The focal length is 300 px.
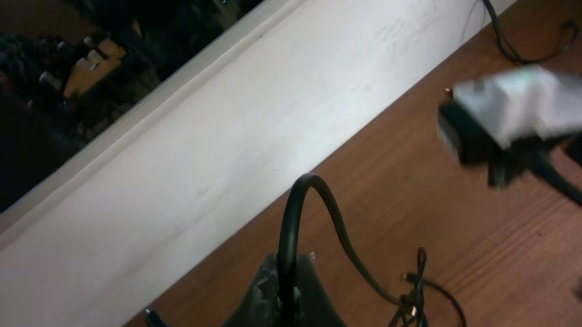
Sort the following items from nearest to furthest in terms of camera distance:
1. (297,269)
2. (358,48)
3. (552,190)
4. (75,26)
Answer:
(297,269), (552,190), (358,48), (75,26)

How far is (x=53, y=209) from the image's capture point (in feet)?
1.720

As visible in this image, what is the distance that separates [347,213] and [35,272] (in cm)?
64.4

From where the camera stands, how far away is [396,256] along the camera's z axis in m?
0.563

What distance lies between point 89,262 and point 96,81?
227.0 cm

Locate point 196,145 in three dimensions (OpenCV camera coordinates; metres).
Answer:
(-0.190, -0.036, 0.588)

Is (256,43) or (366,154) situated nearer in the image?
(256,43)

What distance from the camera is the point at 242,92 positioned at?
1.872 ft

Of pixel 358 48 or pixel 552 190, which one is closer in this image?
pixel 552 190

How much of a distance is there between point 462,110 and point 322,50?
490 millimetres

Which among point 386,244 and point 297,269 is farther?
point 386,244

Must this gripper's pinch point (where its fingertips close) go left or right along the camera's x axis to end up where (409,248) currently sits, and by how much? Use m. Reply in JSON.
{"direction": "right", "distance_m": 0.225}

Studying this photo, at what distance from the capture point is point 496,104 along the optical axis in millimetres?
148

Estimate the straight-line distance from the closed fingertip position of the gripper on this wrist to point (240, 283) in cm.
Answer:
64.9

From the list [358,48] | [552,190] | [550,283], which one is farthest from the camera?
[358,48]

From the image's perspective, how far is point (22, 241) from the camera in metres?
0.529

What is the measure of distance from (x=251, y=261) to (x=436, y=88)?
2.082 ft

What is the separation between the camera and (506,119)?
138mm

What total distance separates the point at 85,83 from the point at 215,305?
2.504 m

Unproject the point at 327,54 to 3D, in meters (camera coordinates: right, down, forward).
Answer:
(0.075, -0.228, 0.615)

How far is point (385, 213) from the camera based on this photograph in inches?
24.58

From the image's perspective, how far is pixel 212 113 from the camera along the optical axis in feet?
1.861

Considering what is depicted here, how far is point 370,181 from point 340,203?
0.086 meters

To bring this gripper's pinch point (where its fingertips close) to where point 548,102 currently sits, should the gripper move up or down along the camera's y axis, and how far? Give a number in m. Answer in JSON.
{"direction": "up", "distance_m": 0.064}

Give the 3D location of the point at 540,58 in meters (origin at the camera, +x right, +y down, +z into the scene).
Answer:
(0.567, -0.241, 0.667)

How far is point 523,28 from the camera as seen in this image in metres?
0.738

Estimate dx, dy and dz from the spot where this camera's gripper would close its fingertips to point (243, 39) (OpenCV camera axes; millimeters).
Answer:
(-86, -255, 427)
